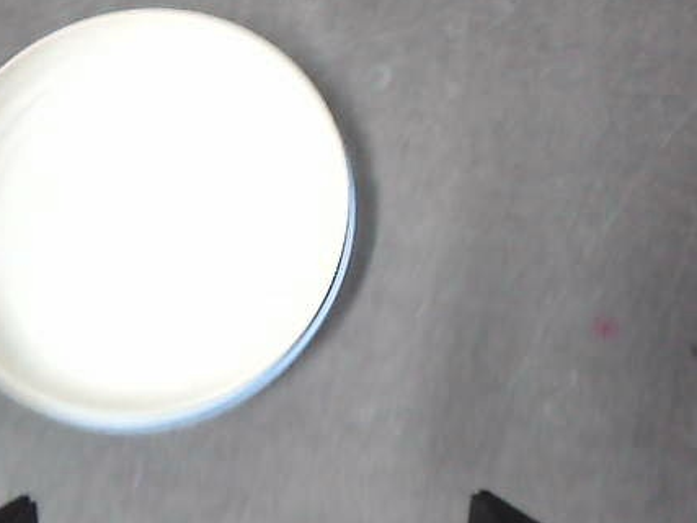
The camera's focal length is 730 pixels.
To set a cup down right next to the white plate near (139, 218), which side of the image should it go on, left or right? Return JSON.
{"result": "left"}

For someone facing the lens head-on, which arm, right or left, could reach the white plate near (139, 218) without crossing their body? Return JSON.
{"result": "right"}

